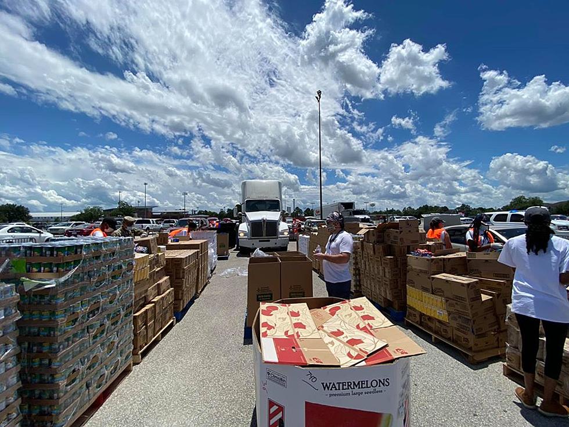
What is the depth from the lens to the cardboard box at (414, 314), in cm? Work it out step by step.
Edges: (406, 312), (421, 318)
True size parallel to the image plane ≈ 26.1 cm
Size in the image = √((421 - 406)² + (318 - 312)²) = 16 px
Focal length ≈ 310 px
Depth = focal length · true size / size in the image = 310 · 26.1 / 16 = 505.7 cm
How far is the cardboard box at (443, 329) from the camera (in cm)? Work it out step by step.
Edges: (436, 319), (451, 340)
True size parallel to the image plane ≈ 35.6 cm
Size in the image = √((451 - 436)² + (340 - 319)²) = 26 px
Depth = focal length · true size / size in the image = 310 · 35.6 / 26 = 424.5 cm
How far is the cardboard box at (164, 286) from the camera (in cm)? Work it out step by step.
Edges: (168, 276), (158, 295)
True size parallel to the image plane ≈ 35.6 cm
Size in the image = √((168 - 158)² + (295 - 276)²) = 21 px
Depth = focal length · true size / size in the image = 310 · 35.6 / 21 = 525.5 cm
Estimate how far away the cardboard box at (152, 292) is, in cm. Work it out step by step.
Edges: (156, 282), (147, 302)
True size parallel to the image plane ≈ 33.4 cm
Size in the image = √((156 - 147)² + (302 - 282)²) = 22 px
Depth = focal length · true size / size in the image = 310 · 33.4 / 22 = 470.6 cm
